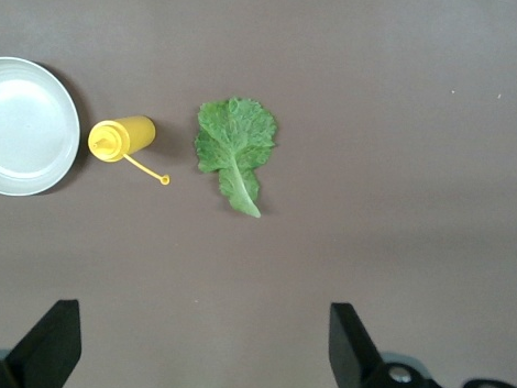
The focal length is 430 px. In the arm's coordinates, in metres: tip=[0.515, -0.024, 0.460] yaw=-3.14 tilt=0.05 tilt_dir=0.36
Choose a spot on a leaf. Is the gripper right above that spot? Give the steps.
Leaf: pixel (235, 144)
Going straight down, the gripper lands at: (241, 158)
Gap right in the image ~ -0.007 m
Gap up in the image ~ 0.020 m
Image right, in the arm's axes = (cos(yaw), sin(yaw)) = (cos(-3.14), sin(-3.14)) = (-1.000, -0.002)
Image up, in the arm's axes = (-sin(yaw), cos(yaw)) = (0.002, -1.000)
Move = gap right * image right + gap up * image up = -0.007 * (-1.000, -0.002) + 0.020 * (0.002, -1.000) = (0.007, -0.020) m
Goal = tip + move = (0.515, -0.024) + (0.007, -0.020) = (0.522, -0.044) m
Distance to move = sqrt(0.007**2 + (-0.020)**2) = 0.021 m
Lined up (within 0.02 m)? 0.021 >= 0.02, so no
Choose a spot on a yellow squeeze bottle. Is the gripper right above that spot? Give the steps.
Yellow squeeze bottle: pixel (116, 139)
Going straight down, the gripper lands at: (241, 158)
Gap right in the image ~ -0.136 m
Gap up in the image ~ 0.039 m
Image right, in the arm's axes = (cos(yaw), sin(yaw)) = (cos(-3.14), sin(-3.14)) = (-1.000, -0.002)
Image up, in the arm's axes = (-sin(yaw), cos(yaw)) = (0.002, -1.000)
Move = gap right * image right + gap up * image up = -0.136 * (-1.000, -0.002) + 0.039 * (0.002, -1.000) = (0.136, -0.039) m
Goal = tip + move = (0.515, -0.024) + (0.136, -0.039) = (0.651, -0.063) m
Distance to move = sqrt(0.136**2 + (-0.039)**2) = 0.141 m
Lined up (within 0.02 m)? 0.141 >= 0.02, so no
